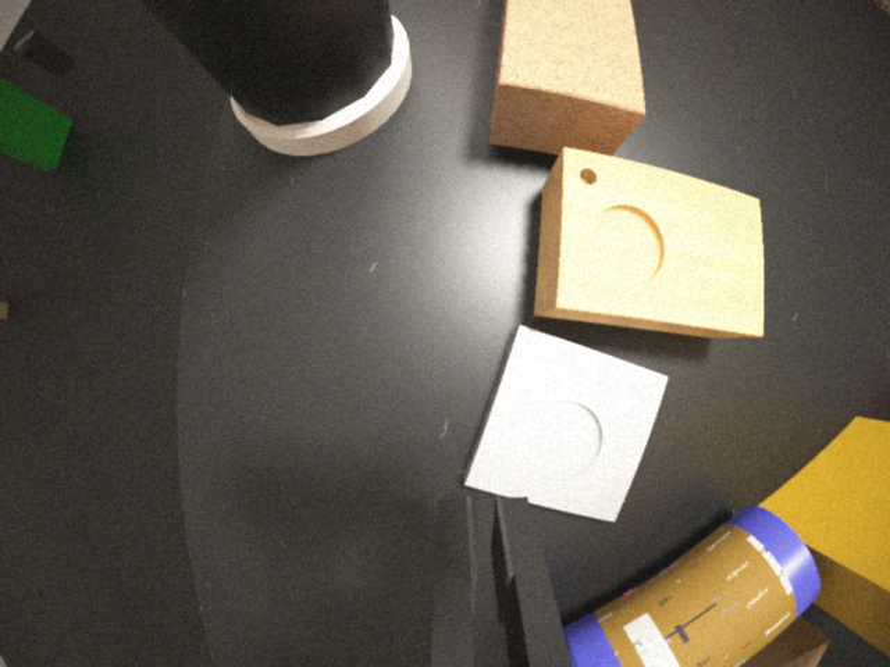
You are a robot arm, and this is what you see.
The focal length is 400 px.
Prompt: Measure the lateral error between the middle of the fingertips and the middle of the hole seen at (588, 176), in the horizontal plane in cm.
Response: 12

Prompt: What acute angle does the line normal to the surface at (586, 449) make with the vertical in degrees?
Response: 0

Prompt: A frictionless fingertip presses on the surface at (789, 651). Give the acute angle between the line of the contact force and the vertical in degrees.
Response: 90

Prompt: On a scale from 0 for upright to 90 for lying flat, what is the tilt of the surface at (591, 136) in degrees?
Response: 0

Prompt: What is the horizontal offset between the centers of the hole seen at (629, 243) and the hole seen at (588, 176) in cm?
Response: 3

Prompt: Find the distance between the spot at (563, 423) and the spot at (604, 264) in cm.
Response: 6

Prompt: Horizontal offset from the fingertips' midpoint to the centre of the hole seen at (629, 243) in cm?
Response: 10

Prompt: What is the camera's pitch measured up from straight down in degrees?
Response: 2

